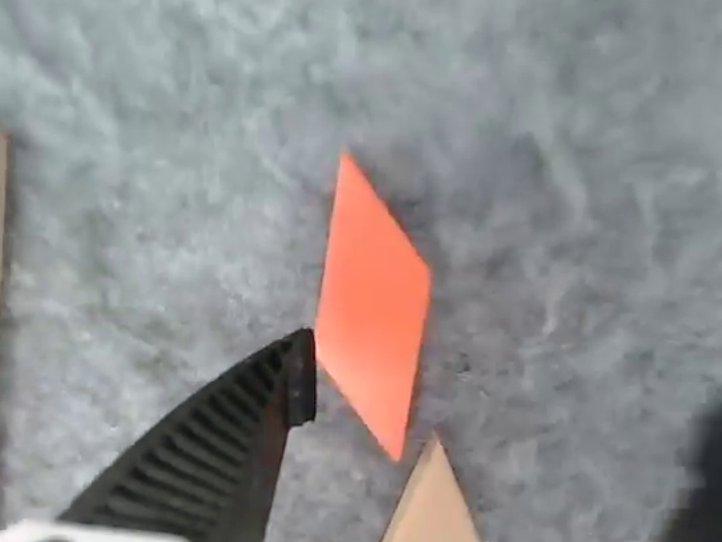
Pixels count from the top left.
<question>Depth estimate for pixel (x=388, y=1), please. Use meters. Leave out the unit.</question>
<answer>0.139</answer>
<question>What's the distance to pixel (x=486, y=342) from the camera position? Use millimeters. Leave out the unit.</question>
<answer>156</answer>
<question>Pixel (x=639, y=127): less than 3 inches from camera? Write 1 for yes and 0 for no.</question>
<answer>0</answer>
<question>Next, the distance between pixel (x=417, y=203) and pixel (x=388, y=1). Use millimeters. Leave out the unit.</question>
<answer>48</answer>
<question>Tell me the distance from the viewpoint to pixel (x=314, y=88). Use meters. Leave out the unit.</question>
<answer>0.142</answer>
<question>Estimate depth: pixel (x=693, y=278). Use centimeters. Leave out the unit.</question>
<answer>15.6</answer>
